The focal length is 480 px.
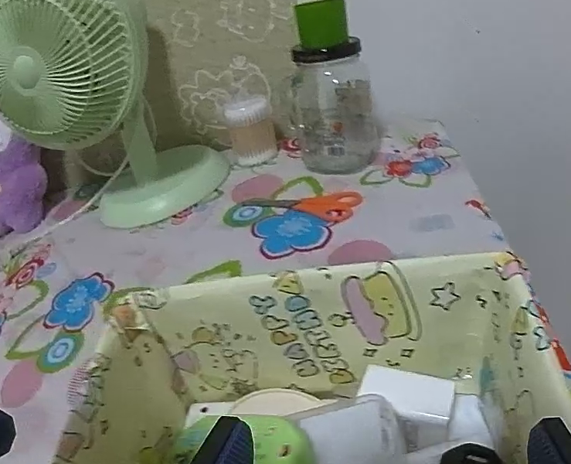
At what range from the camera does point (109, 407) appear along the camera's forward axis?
19.5 cm

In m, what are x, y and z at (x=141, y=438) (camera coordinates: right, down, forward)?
(-0.074, 0.095, 0.208)

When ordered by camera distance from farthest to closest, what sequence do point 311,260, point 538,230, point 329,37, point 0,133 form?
point 538,230 → point 0,133 → point 329,37 → point 311,260

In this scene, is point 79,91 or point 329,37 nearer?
point 79,91

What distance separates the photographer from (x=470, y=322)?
0.713ft

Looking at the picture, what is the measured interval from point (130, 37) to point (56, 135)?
13.2 centimetres

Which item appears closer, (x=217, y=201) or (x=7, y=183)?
(x=217, y=201)

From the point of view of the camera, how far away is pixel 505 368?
0.596ft

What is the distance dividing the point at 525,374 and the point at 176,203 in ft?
1.431

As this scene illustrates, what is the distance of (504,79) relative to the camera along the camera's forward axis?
1.918ft

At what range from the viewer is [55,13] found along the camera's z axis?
35.7cm

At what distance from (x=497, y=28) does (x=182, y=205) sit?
0.455 metres

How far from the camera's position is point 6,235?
625 millimetres

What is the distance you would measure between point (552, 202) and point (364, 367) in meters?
0.599

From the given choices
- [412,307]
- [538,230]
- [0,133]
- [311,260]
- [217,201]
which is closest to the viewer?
[412,307]

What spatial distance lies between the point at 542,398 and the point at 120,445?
7.05 inches

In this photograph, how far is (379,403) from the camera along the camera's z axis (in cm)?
18.3

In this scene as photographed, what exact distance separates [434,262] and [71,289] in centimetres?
37.7

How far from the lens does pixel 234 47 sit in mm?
594

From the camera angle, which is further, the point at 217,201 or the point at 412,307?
the point at 217,201

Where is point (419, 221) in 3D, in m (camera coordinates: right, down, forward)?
(0.118, -0.010, 0.409)

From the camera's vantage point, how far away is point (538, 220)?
69.9 cm

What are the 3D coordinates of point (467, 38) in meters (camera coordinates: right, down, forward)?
(0.225, -0.264, 0.561)
